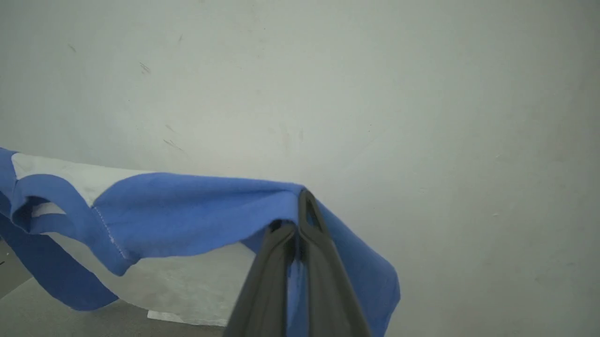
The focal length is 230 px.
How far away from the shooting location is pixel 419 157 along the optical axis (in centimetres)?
20.5

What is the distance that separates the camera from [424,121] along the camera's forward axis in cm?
19.2

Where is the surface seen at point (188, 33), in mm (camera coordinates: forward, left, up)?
(231, 112, 137)

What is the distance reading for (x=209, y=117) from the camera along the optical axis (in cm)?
26.6

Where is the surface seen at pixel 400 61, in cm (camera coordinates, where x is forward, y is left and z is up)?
(18.0, -8.0, 8.4)

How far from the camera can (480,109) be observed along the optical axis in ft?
0.573

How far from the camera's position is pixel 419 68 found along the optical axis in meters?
0.177

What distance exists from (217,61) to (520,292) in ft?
1.316

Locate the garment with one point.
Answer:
[187,210]

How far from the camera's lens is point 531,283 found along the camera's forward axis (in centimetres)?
22.7

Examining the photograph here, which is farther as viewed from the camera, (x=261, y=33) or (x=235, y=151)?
(x=235, y=151)

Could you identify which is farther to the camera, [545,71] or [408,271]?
[408,271]

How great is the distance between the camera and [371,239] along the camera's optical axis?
26.5 cm

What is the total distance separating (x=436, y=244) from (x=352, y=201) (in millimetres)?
98

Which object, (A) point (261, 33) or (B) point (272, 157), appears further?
(B) point (272, 157)

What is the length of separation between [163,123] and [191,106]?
0.057 metres

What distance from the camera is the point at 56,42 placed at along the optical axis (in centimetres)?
29.8

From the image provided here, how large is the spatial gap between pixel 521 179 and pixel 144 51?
0.396 m
